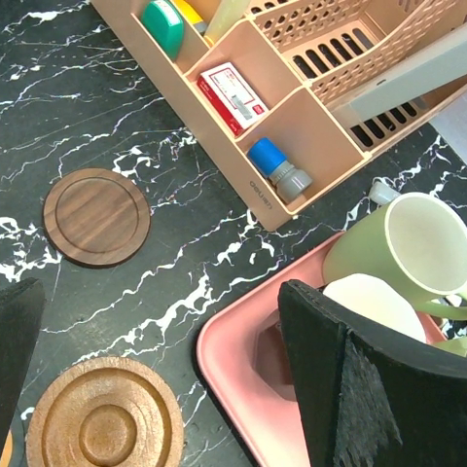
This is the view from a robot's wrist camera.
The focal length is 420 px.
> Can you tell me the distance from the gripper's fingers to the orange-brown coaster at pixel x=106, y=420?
19.5cm
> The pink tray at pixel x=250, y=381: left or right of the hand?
right
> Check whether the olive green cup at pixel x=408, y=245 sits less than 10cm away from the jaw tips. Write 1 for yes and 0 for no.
0
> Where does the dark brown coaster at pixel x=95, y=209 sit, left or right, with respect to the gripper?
left
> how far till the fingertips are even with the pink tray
4.7cm
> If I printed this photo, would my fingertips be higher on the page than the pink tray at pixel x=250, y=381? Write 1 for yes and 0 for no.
1
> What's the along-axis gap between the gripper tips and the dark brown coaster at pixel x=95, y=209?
16.6cm
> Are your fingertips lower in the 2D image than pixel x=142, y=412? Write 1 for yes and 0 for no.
0
